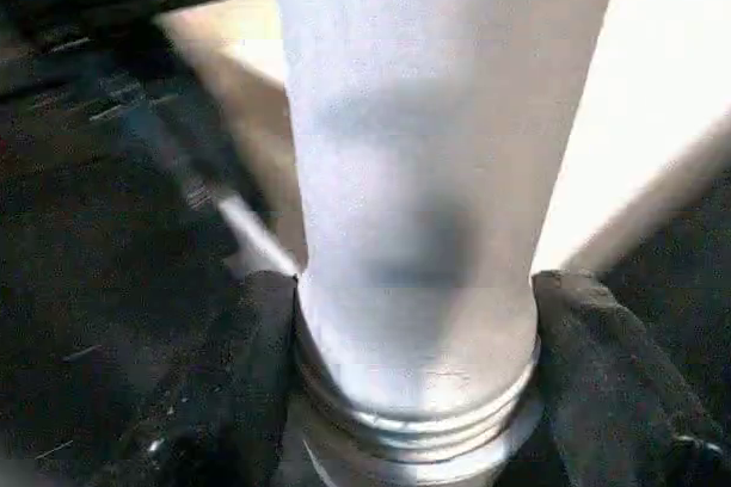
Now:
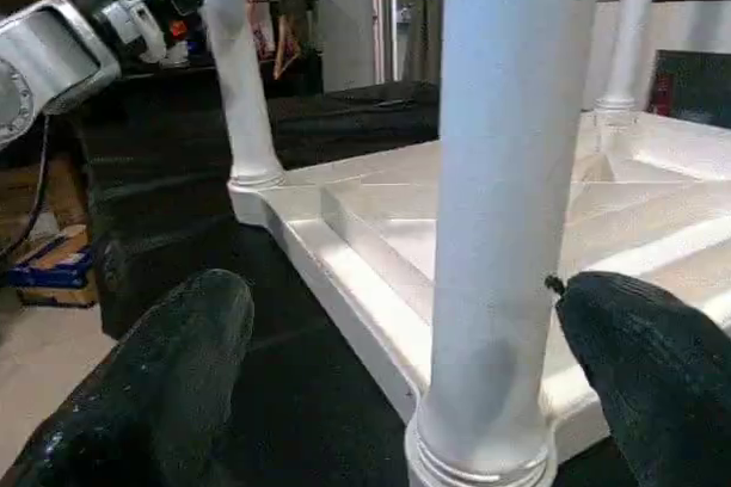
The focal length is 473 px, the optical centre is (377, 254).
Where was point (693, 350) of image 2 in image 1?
on the gripper
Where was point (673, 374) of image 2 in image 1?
on the gripper
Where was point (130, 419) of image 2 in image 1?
on the gripper
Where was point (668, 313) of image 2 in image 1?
on the gripper
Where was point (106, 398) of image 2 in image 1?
on the gripper
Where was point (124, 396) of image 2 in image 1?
on the gripper
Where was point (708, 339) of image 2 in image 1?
on the gripper
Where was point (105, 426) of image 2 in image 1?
on the gripper
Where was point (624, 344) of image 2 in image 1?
on the gripper
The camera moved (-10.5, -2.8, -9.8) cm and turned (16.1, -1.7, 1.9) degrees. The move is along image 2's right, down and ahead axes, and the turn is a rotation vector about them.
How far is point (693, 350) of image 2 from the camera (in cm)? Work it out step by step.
Same point in image 1: it moves with the camera, so can't triangulate
Depth ≈ 6.4 cm
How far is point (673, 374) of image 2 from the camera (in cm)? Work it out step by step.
Same point in image 1: it moves with the camera, so can't triangulate
Depth ≈ 6.3 cm
